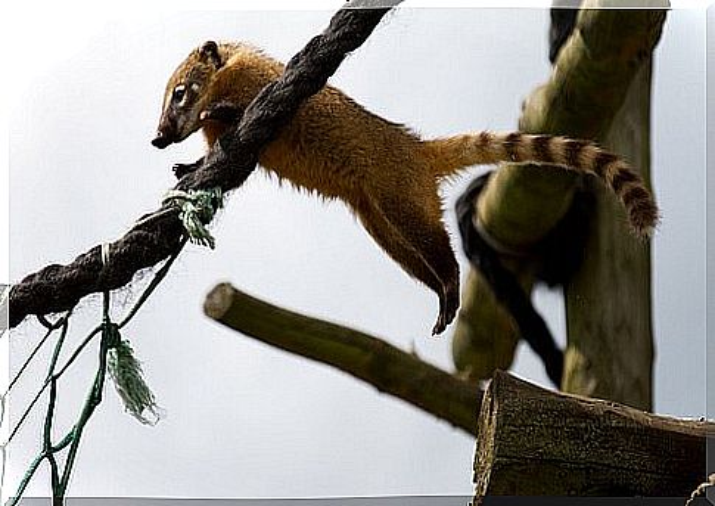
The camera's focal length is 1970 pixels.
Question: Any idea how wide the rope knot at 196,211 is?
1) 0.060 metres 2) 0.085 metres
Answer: 2) 0.085 metres

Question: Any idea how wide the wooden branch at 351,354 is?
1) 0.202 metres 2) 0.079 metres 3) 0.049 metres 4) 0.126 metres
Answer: 2) 0.079 metres

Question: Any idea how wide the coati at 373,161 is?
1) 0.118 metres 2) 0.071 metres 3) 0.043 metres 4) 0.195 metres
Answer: 4) 0.195 metres

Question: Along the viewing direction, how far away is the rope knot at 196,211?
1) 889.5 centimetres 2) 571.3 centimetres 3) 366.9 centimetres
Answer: 3) 366.9 centimetres

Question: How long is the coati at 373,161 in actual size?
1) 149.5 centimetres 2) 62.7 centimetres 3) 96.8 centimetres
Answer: 3) 96.8 centimetres

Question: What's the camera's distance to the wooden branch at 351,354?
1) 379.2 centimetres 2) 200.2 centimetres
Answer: 1) 379.2 centimetres

